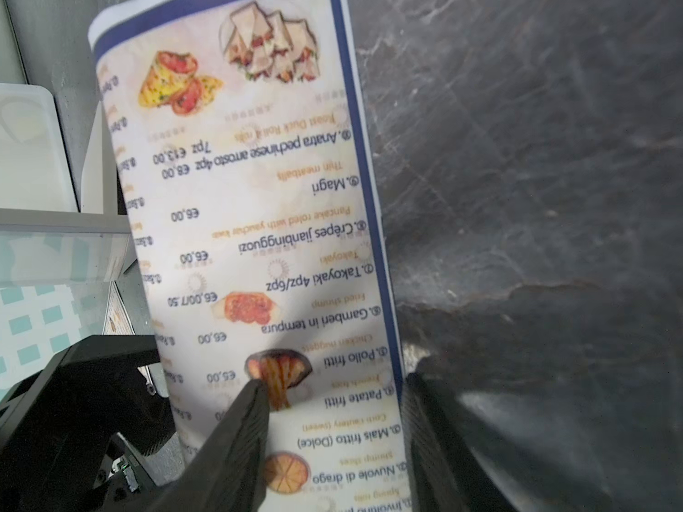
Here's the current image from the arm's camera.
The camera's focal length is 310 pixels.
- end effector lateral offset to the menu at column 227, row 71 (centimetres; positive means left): +3.0
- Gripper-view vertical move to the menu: up
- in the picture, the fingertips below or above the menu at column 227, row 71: below
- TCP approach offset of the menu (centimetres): 3.3
